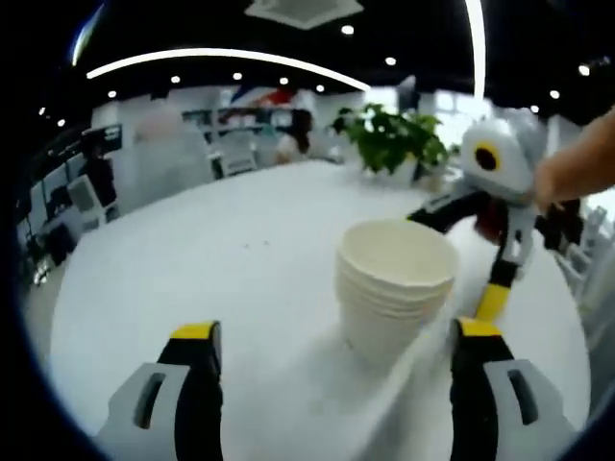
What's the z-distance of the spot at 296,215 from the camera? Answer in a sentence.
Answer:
In this image, the depth of the spot at 296,215 is roughly 0.443 m.
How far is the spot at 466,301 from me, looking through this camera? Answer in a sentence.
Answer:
The camera is separated from the spot at 466,301 by 0.215 m.
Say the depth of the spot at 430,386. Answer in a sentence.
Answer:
The spot at 430,386 appears at a camera distance of 0.126 m.
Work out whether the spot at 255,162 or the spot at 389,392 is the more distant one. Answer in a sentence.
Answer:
Measured from the camera, the farther of the spot at 255,162 and the spot at 389,392 is the spot at 255,162.
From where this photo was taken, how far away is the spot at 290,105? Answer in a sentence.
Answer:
The estimated depth of the spot at 290,105 from the camera is 5.026 m.
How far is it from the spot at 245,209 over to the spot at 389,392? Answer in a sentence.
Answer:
Measured in 3D, the distance from the spot at 245,209 to the spot at 389,392 is 0.470 m.
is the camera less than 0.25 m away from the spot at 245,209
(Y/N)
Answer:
N.
